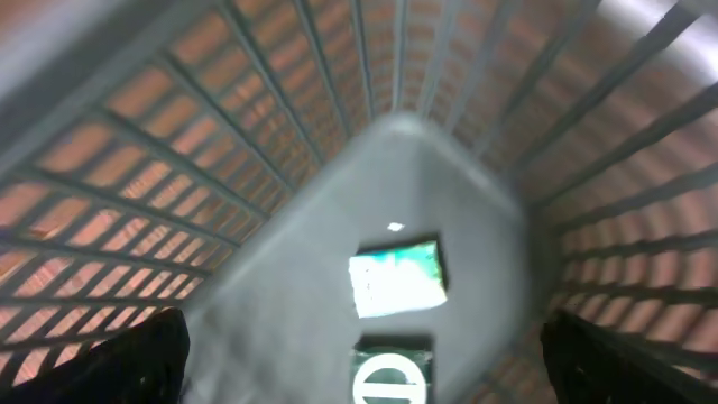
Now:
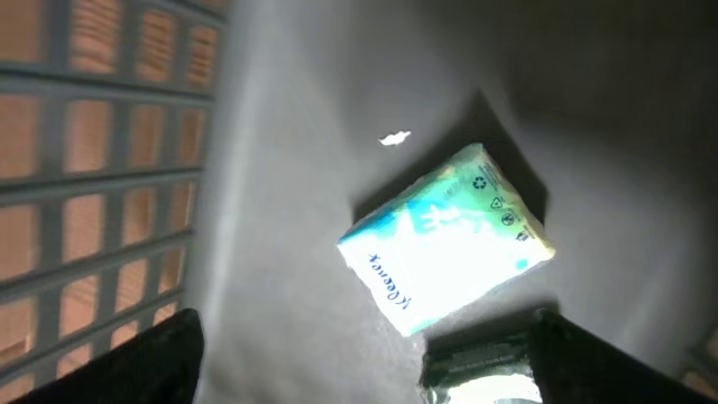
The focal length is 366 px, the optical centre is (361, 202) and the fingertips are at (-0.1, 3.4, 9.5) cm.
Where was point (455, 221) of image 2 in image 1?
[413, 268]
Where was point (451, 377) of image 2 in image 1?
[373, 349]
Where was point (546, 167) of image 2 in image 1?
[455, 264]
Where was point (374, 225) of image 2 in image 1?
[376, 254]
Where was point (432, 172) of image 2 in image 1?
[408, 245]
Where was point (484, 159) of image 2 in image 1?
[434, 247]
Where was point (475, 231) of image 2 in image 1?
[420, 275]
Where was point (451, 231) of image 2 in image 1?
[409, 269]
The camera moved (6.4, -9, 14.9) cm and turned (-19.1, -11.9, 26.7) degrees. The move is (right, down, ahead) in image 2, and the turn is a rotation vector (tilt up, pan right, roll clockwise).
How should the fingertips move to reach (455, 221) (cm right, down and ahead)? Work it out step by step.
Same point in image 1: (413, 268)
Lens distortion: small
With the camera's turn undone = (413, 268) rotated by (19.1, 11.9, -26.7) degrees = (490, 98)
Disparity in y = 98 - 221 = -123 px
Pixels from centre = 98 - 202 = -104 px
Depth = (focal length × move down - pixels from centre × move ahead) / disparity = (366 × (-9) - (-104) × 14.9) / (-123) = (-3294 - (-1549.6)) / (-123) = -1744.4 / (-123) = 14.2 cm
Right of the camera = (x - centre x) × depth / focal length = (455 - 361) × 14.2 / 366 = 3.6 cm
Down from the camera = (y - centre y) × depth / focal length = (221 - 202) × 14.2 / 366 = 0.7 cm
Offset = (right, down, depth) - fingertips = (3.6, 0.7, 14.2) - (-0.1, 3.4, 9.5) = (3.7, -2.7, 4.7) cm
Would the fingertips close on that exact spot? no
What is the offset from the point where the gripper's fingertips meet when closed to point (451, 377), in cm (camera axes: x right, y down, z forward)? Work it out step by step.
Same point in image 1: (373, 349)
Lens distortion: small
With the camera's turn undone = (373, 349) rotated by (19.1, 11.9, -26.7) degrees = (482, 189)
Disparity in y = 189 - 377 = -188 px
Pixels from centre = 189 - 202 = -13 px
Depth = (focal length × move down - pixels from centre × move ahead) / disparity = (366 × (-9) - (-13) × 14.9) / (-188) = (-3294 - (-193.7)) / (-188) = -3100.3 / (-188) = 16.5 cm
Right of the camera = (x - centre x) × depth / focal length = (451 - 361) × 16.5 / 366 = 4.1 cm
Down from the camera = (y - centre y) × depth / focal length = (377 - 202) × 16.5 / 366 = 7.9 cm
Offset = (right, down, depth) - fingertips = (4.1, 7.9, 16.5) - (-0.1, 3.4, 9.5) = (4.2, 4.5, 7.0) cm
Would the fingertips close on that exact spot? no
